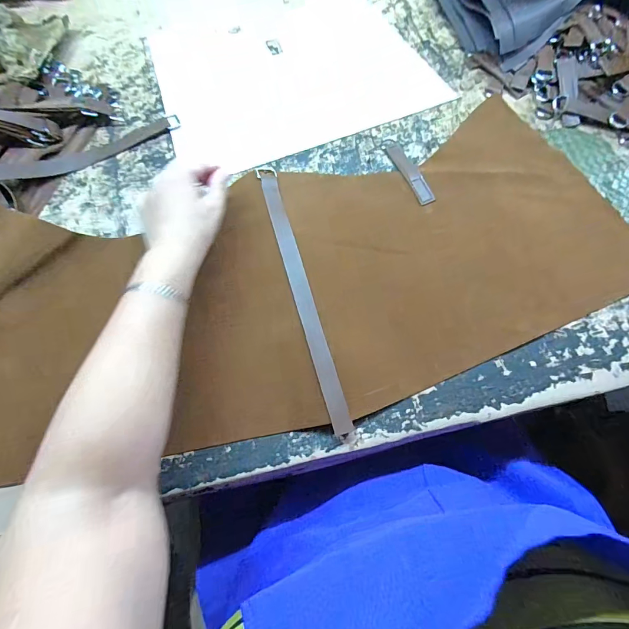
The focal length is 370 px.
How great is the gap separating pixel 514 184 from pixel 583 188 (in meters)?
0.086

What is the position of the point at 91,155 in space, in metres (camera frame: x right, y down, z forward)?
(-0.288, -0.205, 0.476)

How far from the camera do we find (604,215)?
0.455 m

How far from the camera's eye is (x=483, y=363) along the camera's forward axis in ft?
1.271

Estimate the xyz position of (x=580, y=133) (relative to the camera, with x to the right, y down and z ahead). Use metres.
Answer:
(0.361, -0.246, 0.500)

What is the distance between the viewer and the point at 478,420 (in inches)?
14.52

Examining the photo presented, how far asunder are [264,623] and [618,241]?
0.531 metres

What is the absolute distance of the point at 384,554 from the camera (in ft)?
0.721

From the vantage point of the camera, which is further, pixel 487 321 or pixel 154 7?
pixel 154 7

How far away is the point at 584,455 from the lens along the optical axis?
719 millimetres

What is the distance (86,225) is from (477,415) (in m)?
0.488

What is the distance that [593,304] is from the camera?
1.374 ft

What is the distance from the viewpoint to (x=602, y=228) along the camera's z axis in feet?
1.474

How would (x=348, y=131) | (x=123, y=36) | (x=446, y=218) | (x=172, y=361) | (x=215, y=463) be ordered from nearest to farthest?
(x=172, y=361) → (x=215, y=463) → (x=446, y=218) → (x=348, y=131) → (x=123, y=36)

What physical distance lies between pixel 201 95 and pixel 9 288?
345mm

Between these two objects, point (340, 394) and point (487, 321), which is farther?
point (487, 321)

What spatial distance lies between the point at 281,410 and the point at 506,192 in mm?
380

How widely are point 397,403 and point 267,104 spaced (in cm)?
43.6

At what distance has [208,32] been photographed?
565 mm

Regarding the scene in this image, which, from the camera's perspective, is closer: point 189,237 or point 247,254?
point 189,237

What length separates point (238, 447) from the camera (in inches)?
13.89

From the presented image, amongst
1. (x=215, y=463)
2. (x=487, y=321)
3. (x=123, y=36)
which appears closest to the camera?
(x=215, y=463)

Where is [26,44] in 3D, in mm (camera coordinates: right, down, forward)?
(-387, -362, 494)
